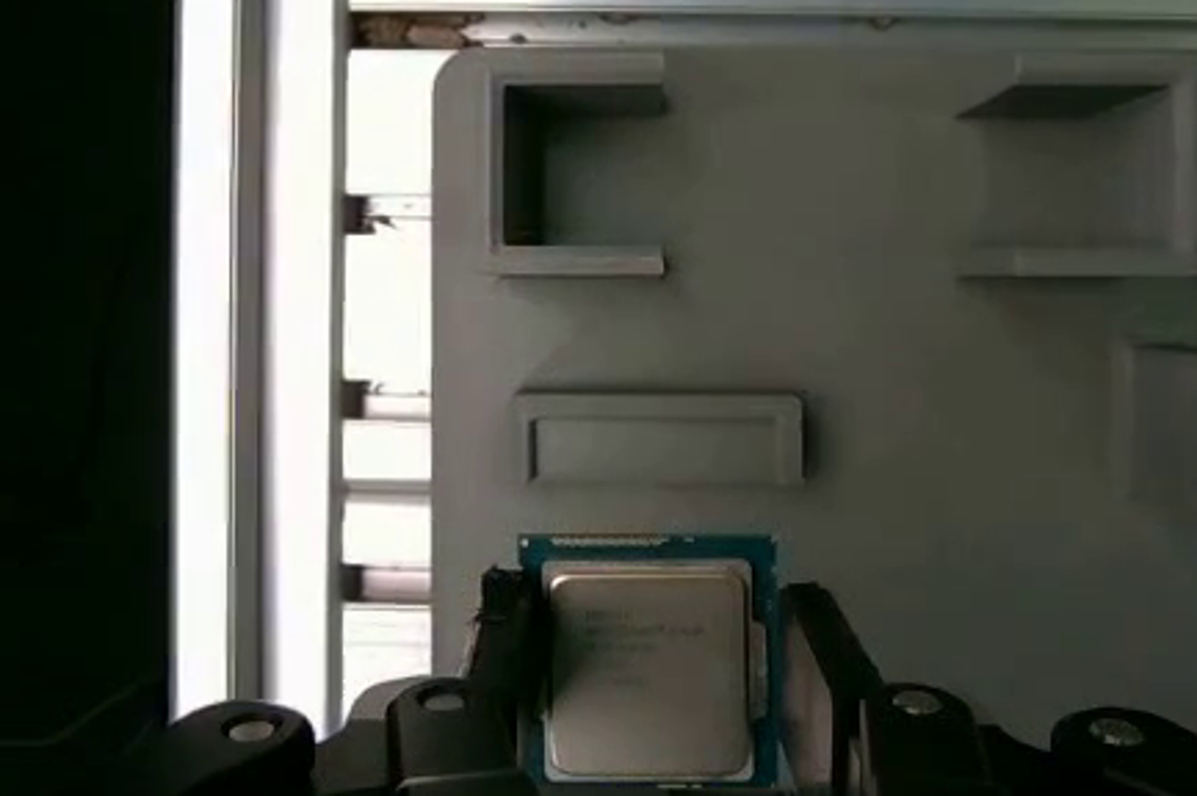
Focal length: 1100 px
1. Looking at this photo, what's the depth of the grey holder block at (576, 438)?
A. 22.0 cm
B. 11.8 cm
A
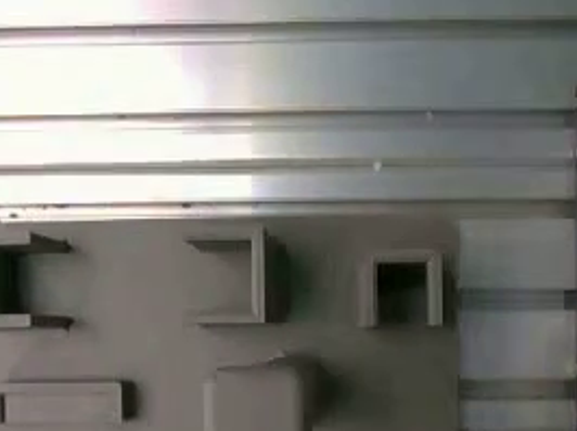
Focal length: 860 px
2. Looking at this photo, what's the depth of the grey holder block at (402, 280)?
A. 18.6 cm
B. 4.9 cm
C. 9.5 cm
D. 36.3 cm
D
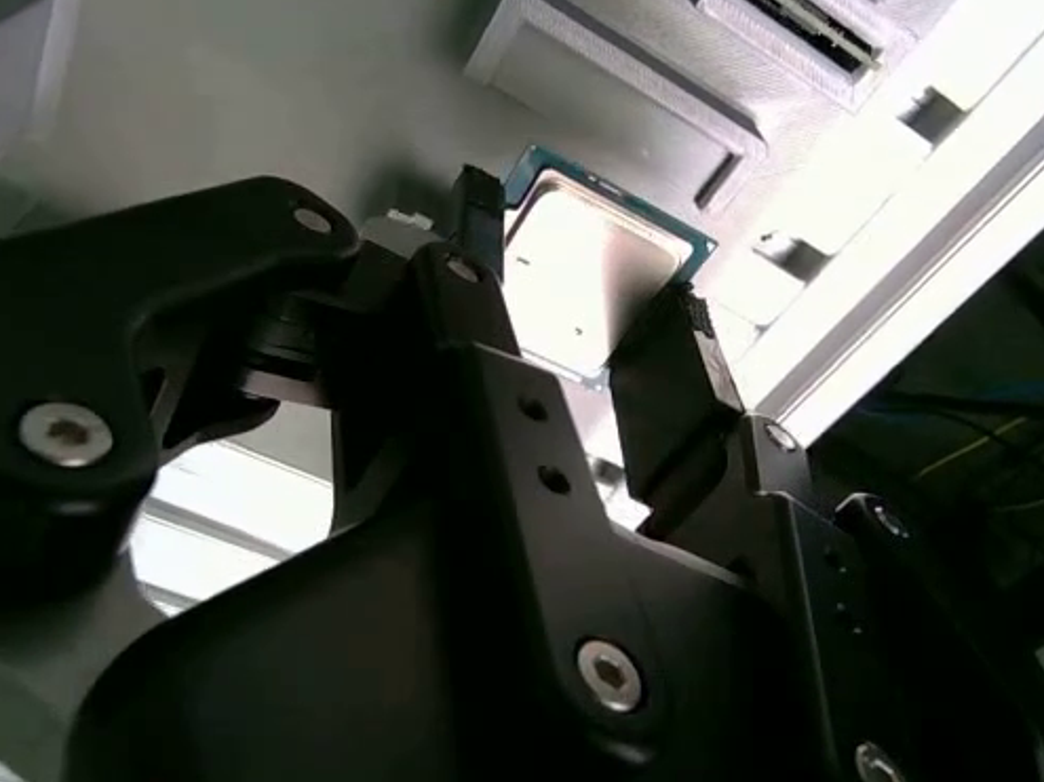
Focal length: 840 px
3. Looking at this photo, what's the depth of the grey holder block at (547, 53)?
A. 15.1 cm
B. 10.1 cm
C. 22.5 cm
A
